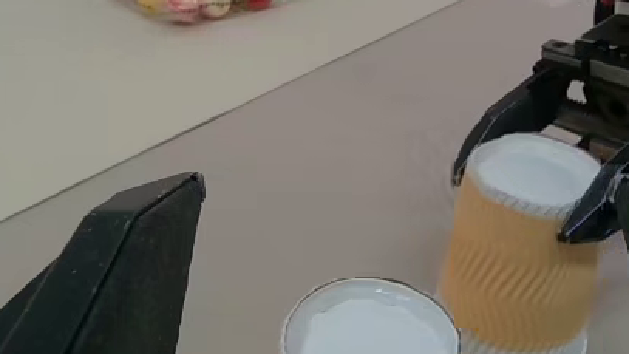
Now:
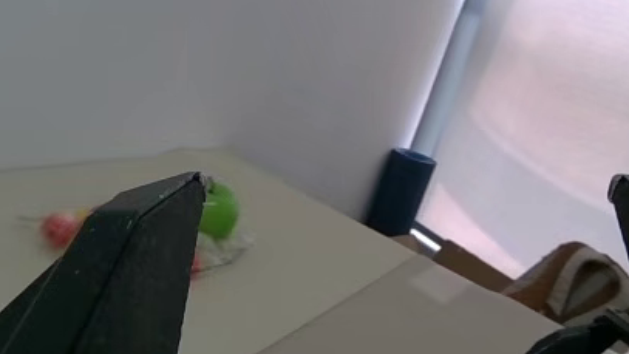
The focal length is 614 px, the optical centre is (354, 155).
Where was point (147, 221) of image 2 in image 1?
on the gripper
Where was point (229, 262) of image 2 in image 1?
out of view
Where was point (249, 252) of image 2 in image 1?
out of view
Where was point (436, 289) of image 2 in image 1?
out of view
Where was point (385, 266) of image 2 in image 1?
out of view
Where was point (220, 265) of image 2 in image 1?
out of view
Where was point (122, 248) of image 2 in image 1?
on the gripper
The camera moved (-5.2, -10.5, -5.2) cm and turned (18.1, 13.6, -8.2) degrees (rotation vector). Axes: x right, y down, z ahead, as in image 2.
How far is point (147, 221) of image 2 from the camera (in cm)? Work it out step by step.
Same point in image 1: it moves with the camera, so can't triangulate
Estimated depth ≈ 7.8 cm
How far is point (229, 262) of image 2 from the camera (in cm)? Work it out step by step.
Same point in image 1: out of view, so can't triangulate
Estimated depth ≈ 67.6 cm
